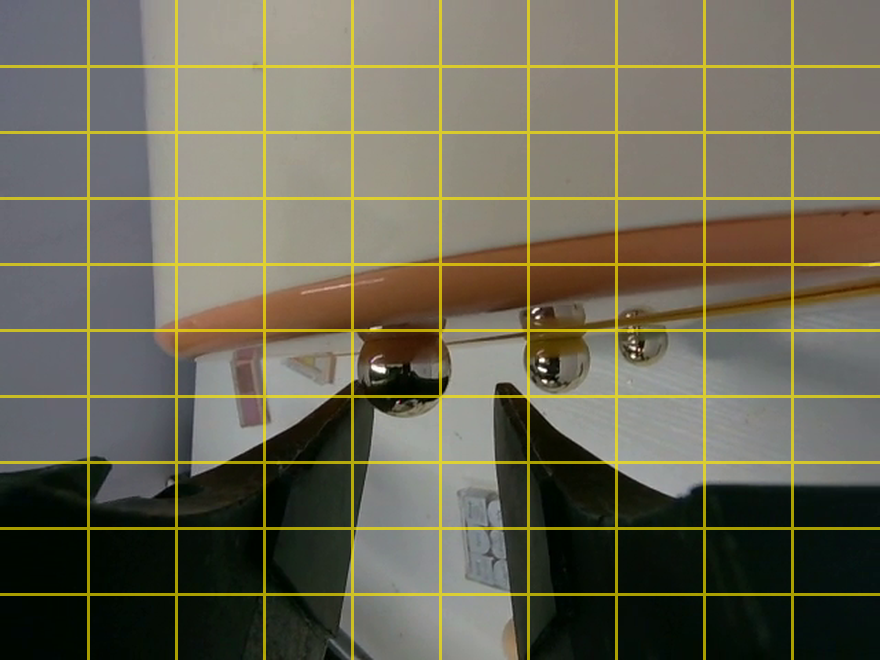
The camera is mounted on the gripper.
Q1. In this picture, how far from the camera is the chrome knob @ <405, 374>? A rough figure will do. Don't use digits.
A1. twelve centimetres

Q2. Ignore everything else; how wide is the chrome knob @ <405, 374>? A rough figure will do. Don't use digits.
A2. two centimetres

